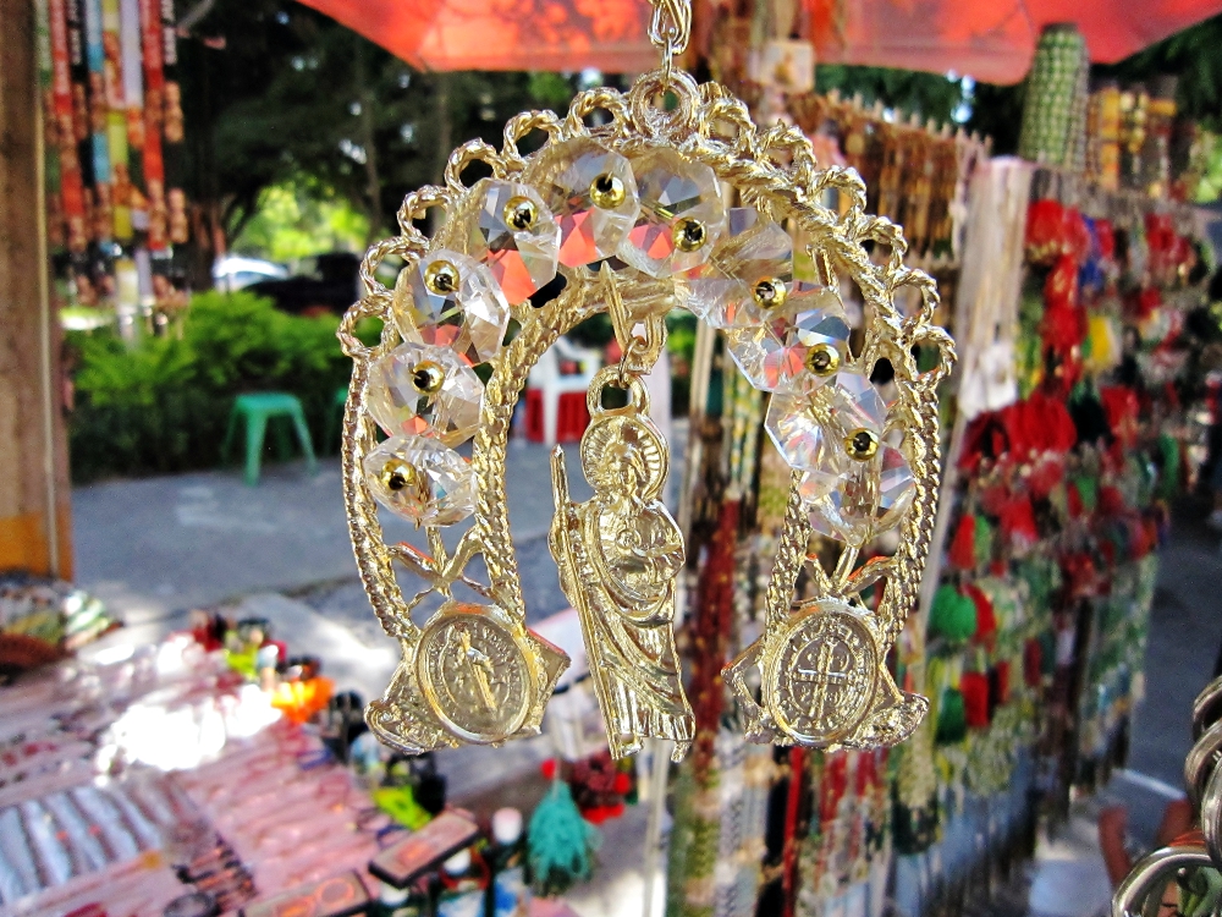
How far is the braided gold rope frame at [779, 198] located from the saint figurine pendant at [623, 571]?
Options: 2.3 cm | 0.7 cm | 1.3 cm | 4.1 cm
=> 4.1 cm
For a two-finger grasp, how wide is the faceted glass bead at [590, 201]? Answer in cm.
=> 1.1 cm.
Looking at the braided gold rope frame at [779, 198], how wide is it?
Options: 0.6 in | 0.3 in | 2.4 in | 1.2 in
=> 2.4 in
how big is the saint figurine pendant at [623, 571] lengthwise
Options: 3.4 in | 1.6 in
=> 1.6 in
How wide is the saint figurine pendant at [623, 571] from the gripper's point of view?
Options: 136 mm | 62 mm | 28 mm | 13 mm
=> 13 mm
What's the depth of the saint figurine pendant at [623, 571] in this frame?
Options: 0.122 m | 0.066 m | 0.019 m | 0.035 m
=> 0.122 m
